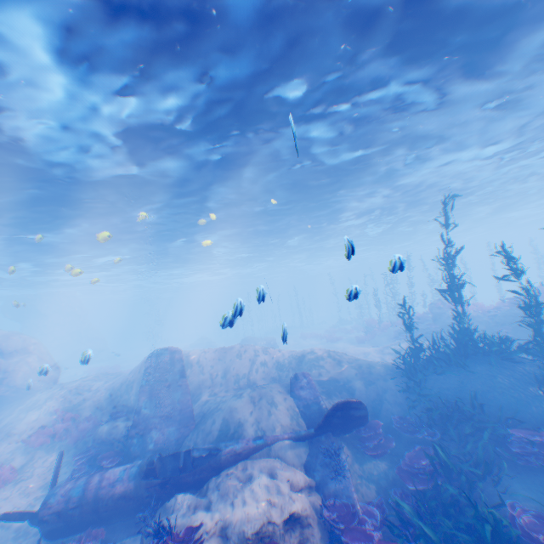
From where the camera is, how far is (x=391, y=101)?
10969mm

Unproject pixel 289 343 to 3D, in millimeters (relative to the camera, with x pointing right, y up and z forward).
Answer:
(2182, -8995, 34062)

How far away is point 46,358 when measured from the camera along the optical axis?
2278 centimetres

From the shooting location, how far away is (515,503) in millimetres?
7023

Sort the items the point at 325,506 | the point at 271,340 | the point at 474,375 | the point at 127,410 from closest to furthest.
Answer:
the point at 325,506
the point at 474,375
the point at 127,410
the point at 271,340

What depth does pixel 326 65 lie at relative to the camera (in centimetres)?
877

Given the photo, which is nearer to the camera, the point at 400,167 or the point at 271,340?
the point at 400,167

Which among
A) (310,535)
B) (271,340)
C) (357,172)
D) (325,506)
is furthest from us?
(271,340)

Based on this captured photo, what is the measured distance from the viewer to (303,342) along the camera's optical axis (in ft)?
109

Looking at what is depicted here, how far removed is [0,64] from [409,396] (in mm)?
16744

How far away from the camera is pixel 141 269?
38.5 metres

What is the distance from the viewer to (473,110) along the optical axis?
12.4 meters

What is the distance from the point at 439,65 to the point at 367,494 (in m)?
14.2

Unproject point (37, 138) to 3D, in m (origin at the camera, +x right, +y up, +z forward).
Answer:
(-8.65, 4.91, 10.05)

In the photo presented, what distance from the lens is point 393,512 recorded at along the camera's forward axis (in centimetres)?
764

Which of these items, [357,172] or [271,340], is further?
[271,340]

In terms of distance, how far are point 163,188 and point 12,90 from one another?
7560 millimetres

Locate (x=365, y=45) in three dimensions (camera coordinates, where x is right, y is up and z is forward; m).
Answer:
(2.85, 6.87, 8.25)

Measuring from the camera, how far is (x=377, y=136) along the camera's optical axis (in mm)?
13383

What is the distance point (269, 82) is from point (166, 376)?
1311cm

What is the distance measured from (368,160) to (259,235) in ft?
50.0

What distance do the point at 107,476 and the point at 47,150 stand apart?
1206 cm

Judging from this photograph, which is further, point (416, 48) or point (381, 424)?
point (381, 424)
